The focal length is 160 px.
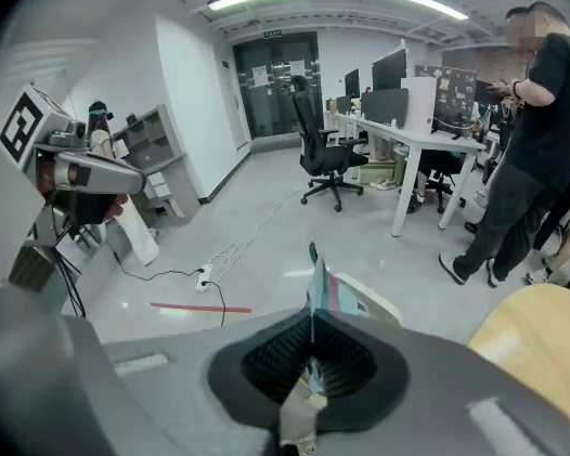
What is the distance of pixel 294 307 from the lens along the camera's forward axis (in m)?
0.90

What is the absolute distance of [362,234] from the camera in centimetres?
119.6

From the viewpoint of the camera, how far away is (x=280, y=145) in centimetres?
371.7

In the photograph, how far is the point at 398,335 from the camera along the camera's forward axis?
0.192 feet

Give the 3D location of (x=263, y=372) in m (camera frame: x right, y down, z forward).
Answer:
(-0.013, 0.070, 0.066)

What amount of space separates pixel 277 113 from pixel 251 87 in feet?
2.93

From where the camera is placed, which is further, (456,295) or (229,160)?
(229,160)

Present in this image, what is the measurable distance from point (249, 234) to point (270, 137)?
3355 millimetres

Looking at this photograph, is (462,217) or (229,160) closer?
(462,217)

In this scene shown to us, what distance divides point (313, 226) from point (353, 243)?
376 mm

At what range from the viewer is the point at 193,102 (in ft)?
5.83

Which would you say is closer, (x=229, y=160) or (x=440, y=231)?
(x=440, y=231)

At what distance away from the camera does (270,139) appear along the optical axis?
3842 millimetres

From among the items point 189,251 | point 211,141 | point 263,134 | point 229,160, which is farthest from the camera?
point 263,134

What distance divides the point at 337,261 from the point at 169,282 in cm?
135.8

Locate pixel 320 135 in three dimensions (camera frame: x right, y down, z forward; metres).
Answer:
(0.256, -0.721, 1.157)

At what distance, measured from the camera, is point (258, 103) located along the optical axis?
3.43m

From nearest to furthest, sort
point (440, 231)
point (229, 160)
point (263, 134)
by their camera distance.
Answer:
point (440, 231) → point (229, 160) → point (263, 134)

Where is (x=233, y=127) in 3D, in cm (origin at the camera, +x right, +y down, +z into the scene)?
(-109.0, -201.8, 301.6)

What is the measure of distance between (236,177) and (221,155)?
43.7 centimetres

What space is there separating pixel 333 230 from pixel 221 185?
75.56 inches

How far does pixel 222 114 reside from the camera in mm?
2553

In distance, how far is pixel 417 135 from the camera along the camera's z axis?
2.122 ft
